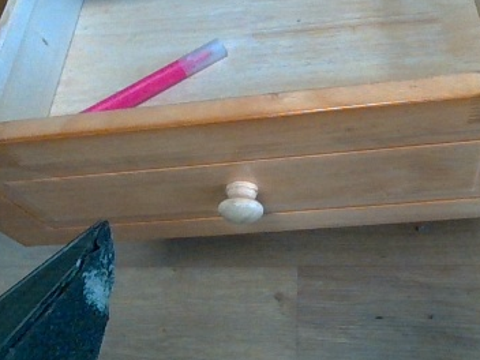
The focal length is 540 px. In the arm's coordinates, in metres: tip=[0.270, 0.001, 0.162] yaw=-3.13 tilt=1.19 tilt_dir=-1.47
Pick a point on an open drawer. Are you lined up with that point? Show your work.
Open drawer: at (252, 139)
Where the gripper would land if lowered straight down: below the image
Gap right in the image ≈ -0.049 m
Gap up in the image ≈ 0.110 m
Image right, in the arm's axes = (cos(yaw), sin(yaw)) = (cos(-3.13), sin(-3.13)) = (-1.000, -0.012)
Image up, in the arm's axes = (-sin(yaw), cos(yaw)) = (0.012, -1.000)
Move = gap right · image right + gap up · image up = -0.049 · (-1.000, -0.012) + 0.110 · (0.012, -1.000) = (0.050, -0.109) m
Goal = tip + move = (0.270, 0.001) + (0.050, -0.109) = (0.320, -0.108) m
Length of the move = √(0.050² + (-0.109)²) = 0.120 m
Lined up (within 0.02 m)? 0.120 ≥ 0.02, so no
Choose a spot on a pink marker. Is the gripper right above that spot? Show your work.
Pink marker: at (147, 89)
Where the gripper would land if lowered straight down: below the image
Gap right in the image ≈ -0.152 m
Gap up in the image ≈ 0.217 m
Image right, in the arm's axes = (cos(yaw), sin(yaw)) = (cos(-3.13), sin(-3.13)) = (-1.000, -0.012)
Image up, in the arm's axes = (-sin(yaw), cos(yaw)) = (0.012, -1.000)
Move = gap right · image right + gap up · image up = -0.152 · (-1.000, -0.012) + 0.217 · (0.012, -1.000) = (0.155, -0.215) m
Goal = tip + move = (0.270, 0.001) + (0.155, -0.215) = (0.425, -0.214) m
Length of the move = √(0.155² + (-0.215)²) = 0.265 m
Lined up (within 0.02 m)? 0.265 ≥ 0.02, so no
